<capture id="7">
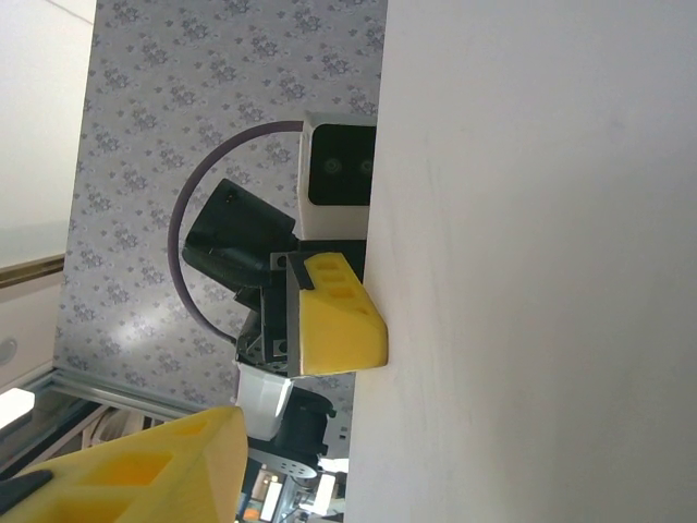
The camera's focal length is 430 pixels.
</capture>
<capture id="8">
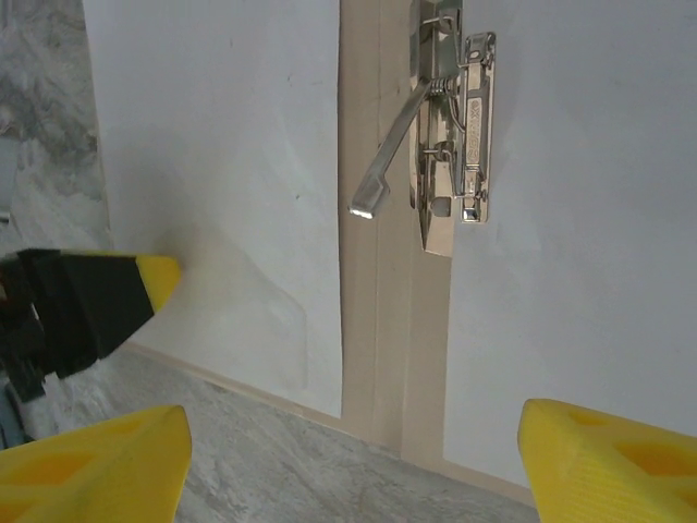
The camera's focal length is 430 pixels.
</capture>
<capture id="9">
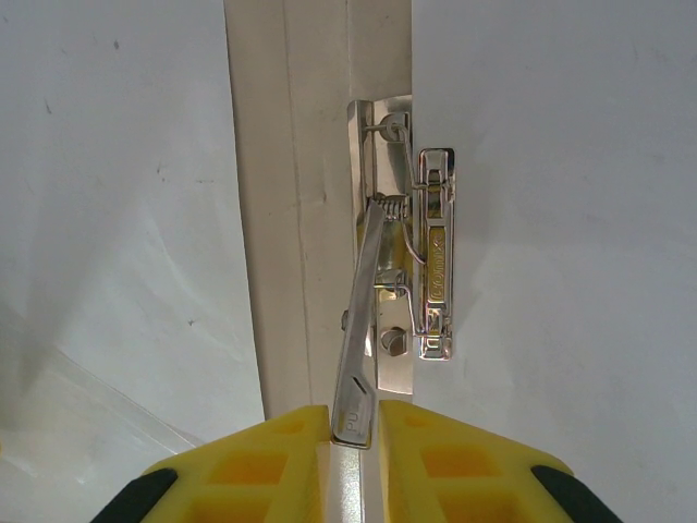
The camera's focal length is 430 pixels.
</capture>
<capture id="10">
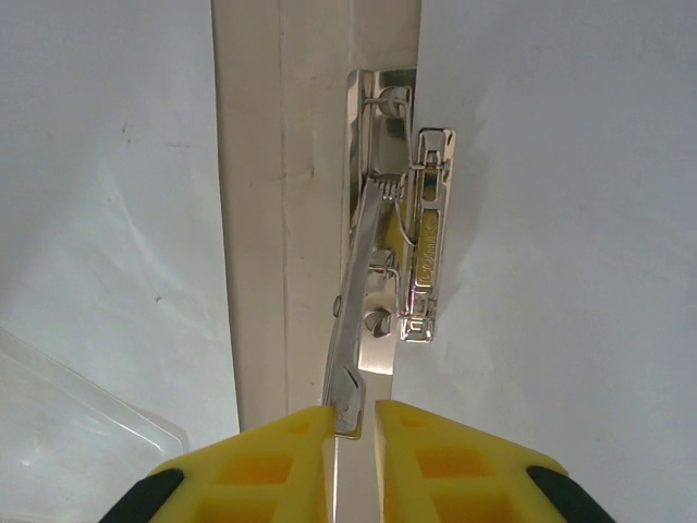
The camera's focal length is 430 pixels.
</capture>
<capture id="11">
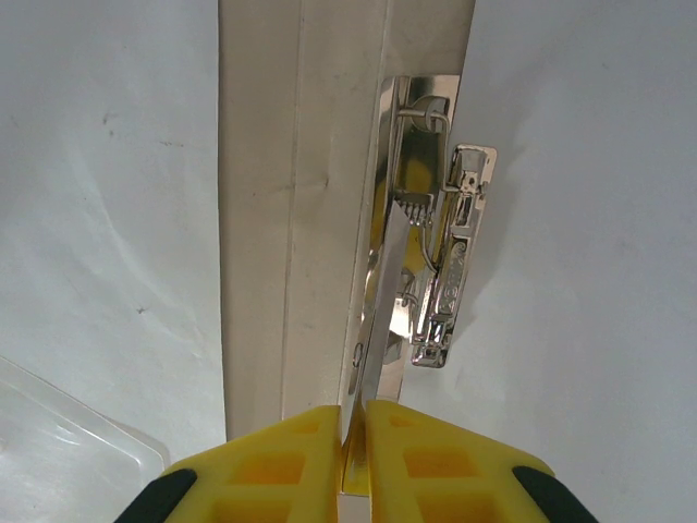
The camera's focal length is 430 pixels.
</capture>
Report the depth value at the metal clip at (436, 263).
The metal clip at (436, 263) appears at a camera distance of 117 mm.
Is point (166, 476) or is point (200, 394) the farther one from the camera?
Between point (166, 476) and point (200, 394), the more distant from the lens is point (200, 394).
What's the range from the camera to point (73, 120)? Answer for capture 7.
Point (73, 120) appears at a camera distance of 1995 mm.
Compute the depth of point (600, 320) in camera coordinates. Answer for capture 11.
The z-distance from the camera to point (600, 320) is 128 mm.
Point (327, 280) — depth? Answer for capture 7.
The range from the camera to point (327, 280) is 175 mm.
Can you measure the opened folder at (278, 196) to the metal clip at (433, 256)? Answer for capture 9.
The distance of the opened folder at (278, 196) from the metal clip at (433, 256) is about 56 mm.
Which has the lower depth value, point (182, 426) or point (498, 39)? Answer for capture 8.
Of point (182, 426) and point (498, 39), nearest the camera position is point (182, 426).
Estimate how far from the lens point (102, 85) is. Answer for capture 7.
The distance between the lens and point (102, 85) is 757 mm.
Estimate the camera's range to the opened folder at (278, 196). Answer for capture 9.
The z-distance from the camera to the opened folder at (278, 196) is 146 mm.
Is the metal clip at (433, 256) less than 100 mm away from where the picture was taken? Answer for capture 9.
No
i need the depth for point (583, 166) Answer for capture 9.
Point (583, 166) sits 126 mm from the camera.
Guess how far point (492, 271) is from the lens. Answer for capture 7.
Looking through the camera, point (492, 271) is about 81 mm away.
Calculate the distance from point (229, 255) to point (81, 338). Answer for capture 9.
The estimated distance from point (81, 338) to point (229, 255) is 81 mm.
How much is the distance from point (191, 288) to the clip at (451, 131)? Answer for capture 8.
The vector from point (191, 288) to the clip at (451, 131) has a length of 196 mm.
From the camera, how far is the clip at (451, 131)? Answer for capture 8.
Relative to the camera, the clip at (451, 131) sits at a depth of 173 mm.
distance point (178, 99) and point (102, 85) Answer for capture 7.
From point (178, 99) to point (102, 85) it is 143 mm.
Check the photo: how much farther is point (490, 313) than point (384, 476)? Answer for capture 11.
Along the viewing axis, point (490, 313) lies beyond point (384, 476) by 67 mm.
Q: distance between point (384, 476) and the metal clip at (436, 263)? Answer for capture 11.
The distance separating point (384, 476) and the metal clip at (436, 263) is roughly 66 mm.
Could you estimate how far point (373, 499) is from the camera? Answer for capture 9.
Seen from the camera, point (373, 499) lies at a depth of 175 mm.
